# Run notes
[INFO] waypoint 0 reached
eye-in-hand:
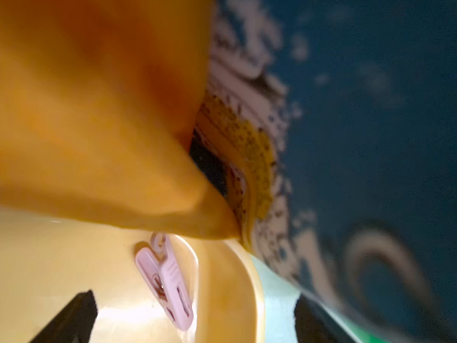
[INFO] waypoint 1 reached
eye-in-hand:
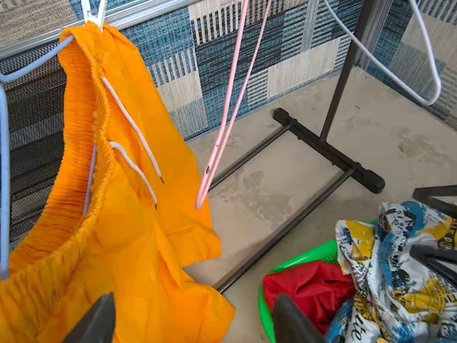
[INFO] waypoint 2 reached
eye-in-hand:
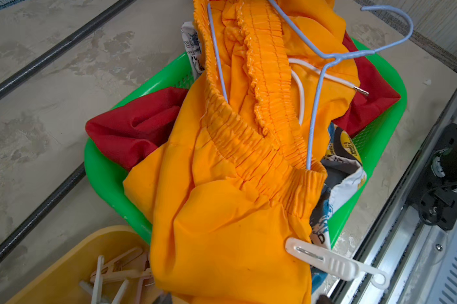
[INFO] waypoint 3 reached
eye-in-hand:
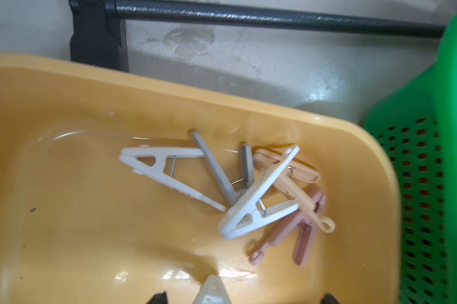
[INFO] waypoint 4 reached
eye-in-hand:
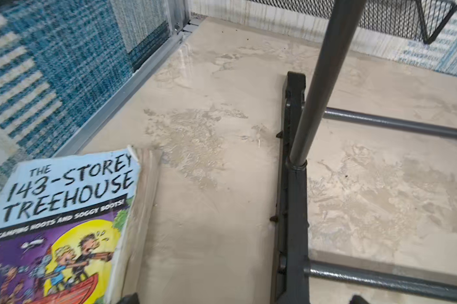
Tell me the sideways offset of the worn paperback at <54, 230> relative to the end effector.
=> The left/right displacement of the worn paperback at <54, 230> relative to the tool tip is 0.138 m left.
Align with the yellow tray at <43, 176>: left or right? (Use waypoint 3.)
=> Aligning the TCP with the yellow tray at <43, 176> requires a shift to the left.
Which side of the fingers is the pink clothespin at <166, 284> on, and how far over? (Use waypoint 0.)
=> Measured left/right from the fingertips, the pink clothespin at <166, 284> sits 0.021 m left.
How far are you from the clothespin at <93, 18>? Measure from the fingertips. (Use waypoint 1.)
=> The clothespin at <93, 18> sits 0.313 m from the gripper's fingertips.
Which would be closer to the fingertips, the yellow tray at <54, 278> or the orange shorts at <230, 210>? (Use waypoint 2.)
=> The hand is nearer to either the yellow tray at <54, 278> or the orange shorts at <230, 210>, and that one is the orange shorts.
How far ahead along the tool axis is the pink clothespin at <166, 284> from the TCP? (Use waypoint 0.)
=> Along the tool axis, the pink clothespin at <166, 284> sits beyond the tool tip by 0.051 m.
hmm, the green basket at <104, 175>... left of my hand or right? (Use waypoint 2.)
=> With the gripper as reference, the green basket at <104, 175> sits to the left.
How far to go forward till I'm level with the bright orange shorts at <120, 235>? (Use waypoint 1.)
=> The gripper's remaining advance to be level with the bright orange shorts at <120, 235> is 0.100 m.
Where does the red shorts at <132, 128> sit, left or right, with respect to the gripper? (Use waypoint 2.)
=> With respect to the fingers, the red shorts at <132, 128> are located on the left.
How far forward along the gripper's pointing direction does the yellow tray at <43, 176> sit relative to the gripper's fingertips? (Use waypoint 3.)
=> Along the gripper's pointing direction, the yellow tray at <43, 176> lies ahead of the fingertips by 0.048 m.
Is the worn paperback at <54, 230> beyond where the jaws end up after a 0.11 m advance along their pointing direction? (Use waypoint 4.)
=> no
